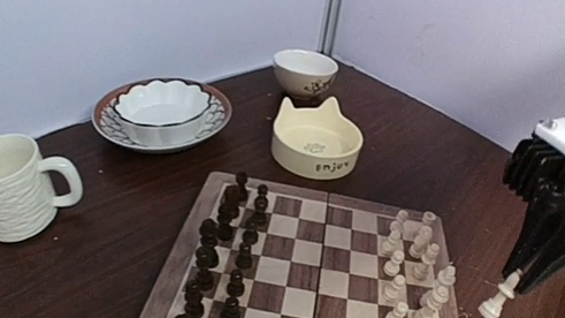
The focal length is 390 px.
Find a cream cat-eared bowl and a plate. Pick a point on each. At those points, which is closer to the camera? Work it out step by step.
Cream cat-eared bowl: at (329, 143), depth ≈ 56.8 cm
Plate: at (105, 120), depth ≈ 51.4 cm
Comparison: 51.4 < 56.8
Closer: plate
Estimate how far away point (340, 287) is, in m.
0.345
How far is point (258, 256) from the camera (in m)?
0.369
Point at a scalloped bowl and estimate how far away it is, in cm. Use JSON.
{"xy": [161, 112], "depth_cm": 57.5}
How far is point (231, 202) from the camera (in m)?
0.393
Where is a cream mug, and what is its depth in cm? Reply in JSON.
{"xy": [10, 206], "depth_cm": 34.2}
